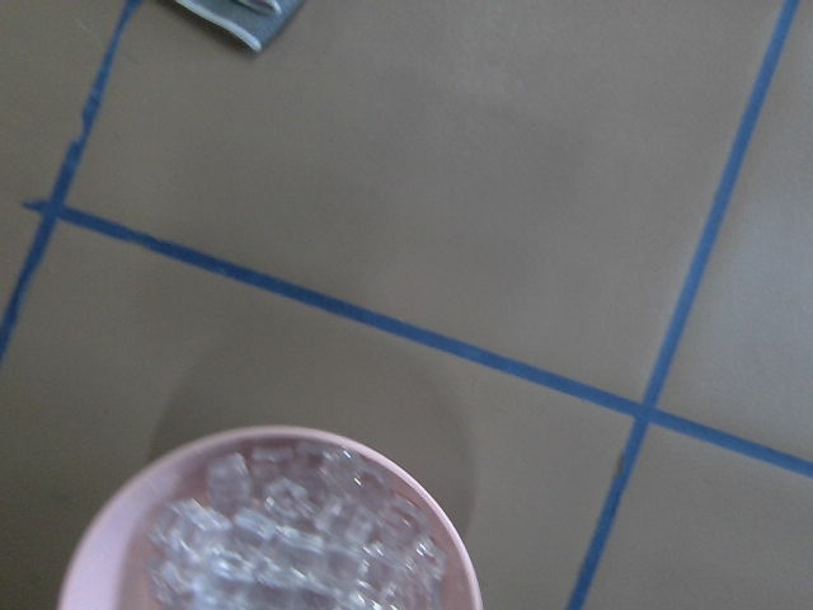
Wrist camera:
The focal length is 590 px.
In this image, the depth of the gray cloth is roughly 14.5 inches.
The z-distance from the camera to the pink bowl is 11.9 inches.
